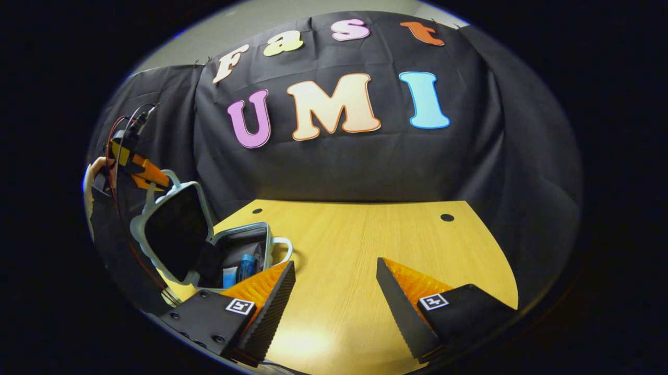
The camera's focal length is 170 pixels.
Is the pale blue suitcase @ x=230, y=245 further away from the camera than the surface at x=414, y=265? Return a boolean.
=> true
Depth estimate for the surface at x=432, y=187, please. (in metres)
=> Estimated at 0.648 metres.
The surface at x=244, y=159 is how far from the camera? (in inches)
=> Roughly 32.8 inches.
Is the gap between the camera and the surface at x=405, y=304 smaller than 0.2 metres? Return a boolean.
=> true
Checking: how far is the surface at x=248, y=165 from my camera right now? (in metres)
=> 0.842 metres.
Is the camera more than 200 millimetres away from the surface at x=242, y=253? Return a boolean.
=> true
